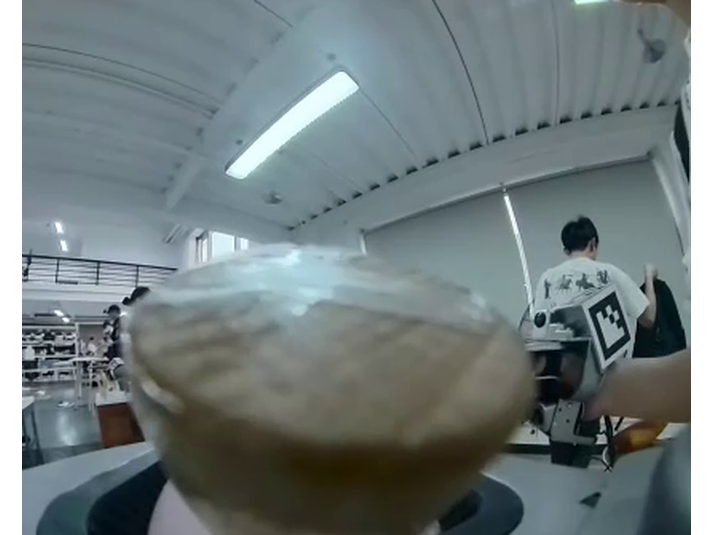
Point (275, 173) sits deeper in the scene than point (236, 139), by 0.56 metres.
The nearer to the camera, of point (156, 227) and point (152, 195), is point (152, 195).
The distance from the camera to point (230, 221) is 2.78 metres.
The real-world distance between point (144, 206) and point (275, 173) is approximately 1.42 metres.
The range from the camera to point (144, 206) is 1.88 metres.
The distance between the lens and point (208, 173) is 2.08 metres.
